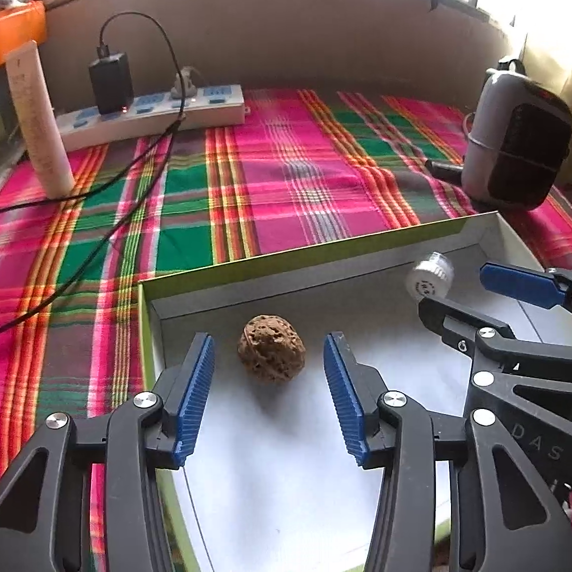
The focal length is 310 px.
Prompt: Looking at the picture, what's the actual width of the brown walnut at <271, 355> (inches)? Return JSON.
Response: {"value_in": 1.1}

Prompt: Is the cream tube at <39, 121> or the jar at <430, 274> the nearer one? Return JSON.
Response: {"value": "jar"}

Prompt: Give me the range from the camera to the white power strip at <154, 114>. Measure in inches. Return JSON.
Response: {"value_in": 11.4}

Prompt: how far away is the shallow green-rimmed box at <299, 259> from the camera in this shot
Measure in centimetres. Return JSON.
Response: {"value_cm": 15.7}

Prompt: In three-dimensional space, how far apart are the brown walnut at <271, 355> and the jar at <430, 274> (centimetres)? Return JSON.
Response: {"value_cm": 9.8}

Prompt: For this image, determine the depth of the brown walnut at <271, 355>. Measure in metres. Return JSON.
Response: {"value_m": 0.126}

